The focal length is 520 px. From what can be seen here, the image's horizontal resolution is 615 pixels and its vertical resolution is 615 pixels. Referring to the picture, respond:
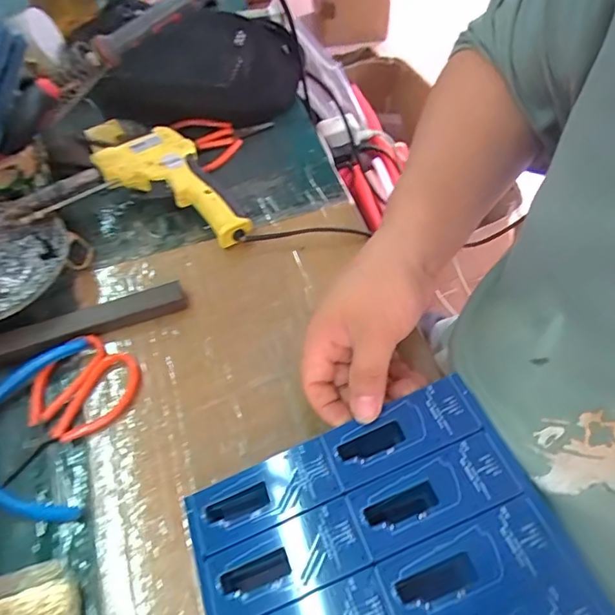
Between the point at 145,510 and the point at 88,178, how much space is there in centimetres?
29.4

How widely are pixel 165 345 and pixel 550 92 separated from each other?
1.104 feet

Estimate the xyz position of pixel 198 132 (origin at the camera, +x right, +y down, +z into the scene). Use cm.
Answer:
(-11.4, -18.3, 54.2)

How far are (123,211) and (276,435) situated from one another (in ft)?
0.894

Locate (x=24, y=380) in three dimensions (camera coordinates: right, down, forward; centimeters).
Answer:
(-21.3, 5.5, 38.9)

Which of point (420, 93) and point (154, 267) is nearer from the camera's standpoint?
point (154, 267)

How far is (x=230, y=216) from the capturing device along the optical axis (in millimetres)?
460

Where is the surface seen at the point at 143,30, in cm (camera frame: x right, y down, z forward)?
(-14.1, -23.9, 44.6)

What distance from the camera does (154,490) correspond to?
35.0cm

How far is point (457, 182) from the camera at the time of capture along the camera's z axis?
1.264 ft

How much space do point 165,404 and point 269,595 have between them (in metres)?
0.156

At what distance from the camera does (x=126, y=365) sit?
0.401 meters

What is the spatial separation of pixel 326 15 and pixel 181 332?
1.690 metres

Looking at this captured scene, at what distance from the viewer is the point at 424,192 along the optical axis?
0.368 metres

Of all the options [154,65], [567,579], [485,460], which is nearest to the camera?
[567,579]

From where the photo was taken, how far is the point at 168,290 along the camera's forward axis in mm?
432

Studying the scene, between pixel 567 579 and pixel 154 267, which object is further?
pixel 154 267

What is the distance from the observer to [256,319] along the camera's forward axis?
0.424 metres

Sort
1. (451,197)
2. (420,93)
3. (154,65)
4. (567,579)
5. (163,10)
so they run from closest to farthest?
(567,579) → (451,197) → (163,10) → (154,65) → (420,93)

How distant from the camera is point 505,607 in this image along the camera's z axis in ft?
0.831

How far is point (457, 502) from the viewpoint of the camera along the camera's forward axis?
28.7 cm

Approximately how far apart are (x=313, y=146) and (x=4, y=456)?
0.387 m

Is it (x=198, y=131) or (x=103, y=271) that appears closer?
(x=103, y=271)
